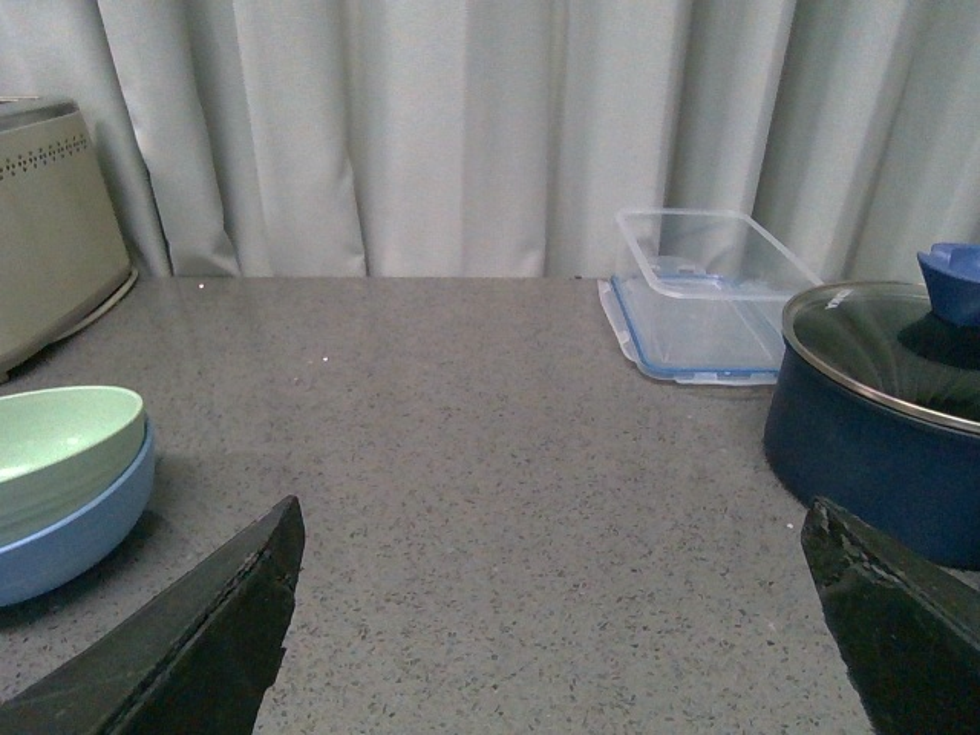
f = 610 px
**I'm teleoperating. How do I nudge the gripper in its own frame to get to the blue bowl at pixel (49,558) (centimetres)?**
left: 20.8, down: 13.9, forward: 11.9

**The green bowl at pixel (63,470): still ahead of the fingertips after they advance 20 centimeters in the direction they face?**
Nope.

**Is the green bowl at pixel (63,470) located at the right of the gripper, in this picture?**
Nope.

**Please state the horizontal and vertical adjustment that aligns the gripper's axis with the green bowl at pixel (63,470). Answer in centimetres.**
left: 19.9, down: 10.2

